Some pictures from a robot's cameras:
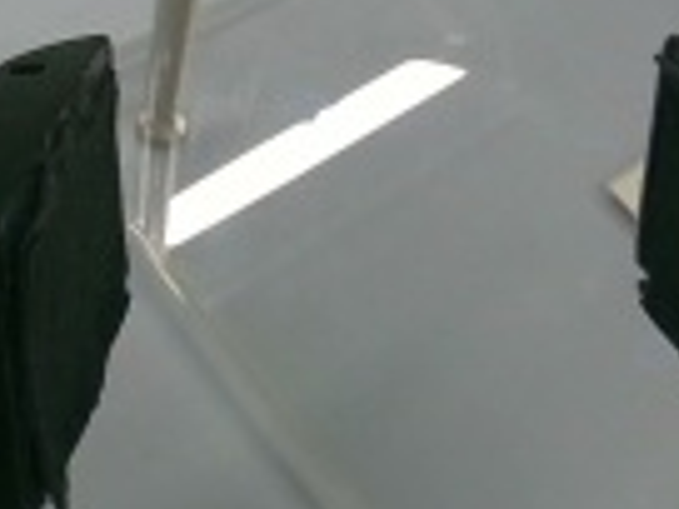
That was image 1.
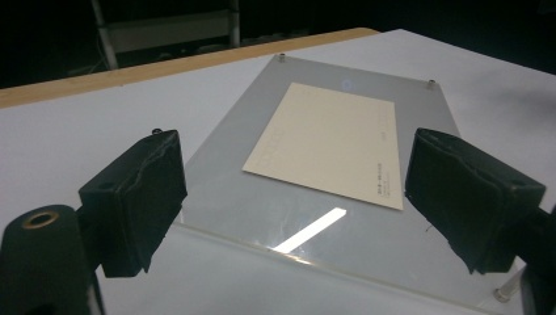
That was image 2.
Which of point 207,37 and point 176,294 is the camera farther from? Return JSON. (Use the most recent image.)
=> {"value": "point 207,37"}
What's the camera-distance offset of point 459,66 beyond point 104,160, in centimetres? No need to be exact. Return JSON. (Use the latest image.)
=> {"value_cm": 26}
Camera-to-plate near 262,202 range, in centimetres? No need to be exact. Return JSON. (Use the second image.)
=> {"value_cm": 22}
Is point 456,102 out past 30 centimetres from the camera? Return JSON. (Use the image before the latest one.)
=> {"value": false}
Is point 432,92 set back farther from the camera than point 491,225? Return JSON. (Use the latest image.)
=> {"value": true}
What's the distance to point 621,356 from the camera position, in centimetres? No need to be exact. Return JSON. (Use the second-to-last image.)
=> {"value_cm": 17}
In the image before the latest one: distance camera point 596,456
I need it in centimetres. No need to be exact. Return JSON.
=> {"value_cm": 16}
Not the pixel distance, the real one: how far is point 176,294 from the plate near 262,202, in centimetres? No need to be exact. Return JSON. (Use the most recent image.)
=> {"value_cm": 8}
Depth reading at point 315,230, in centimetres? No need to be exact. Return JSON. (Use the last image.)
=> {"value_cm": 20}
